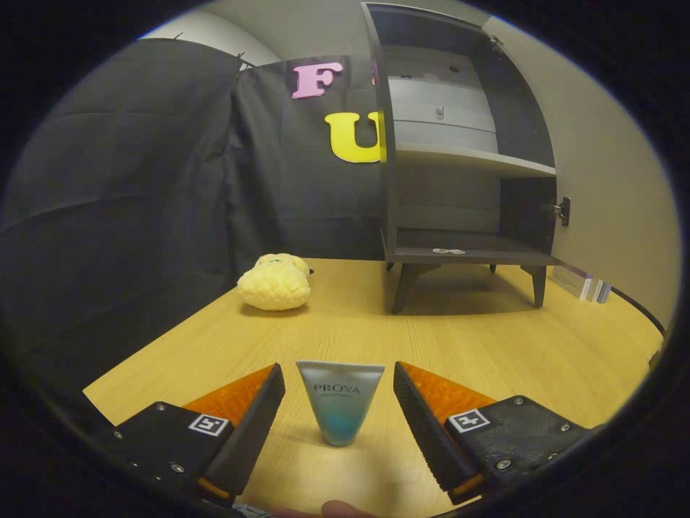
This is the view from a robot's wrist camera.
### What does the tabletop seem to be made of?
It seems to be made of light wood.

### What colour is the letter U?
The letter U is yellow.

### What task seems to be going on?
Picking up the tube

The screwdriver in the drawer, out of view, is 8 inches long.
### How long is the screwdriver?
The screwdriver is 8 inches long.

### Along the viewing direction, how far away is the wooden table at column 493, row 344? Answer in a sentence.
The wooden table at column 493, row 344 has a depth from the camera of 11 inches.

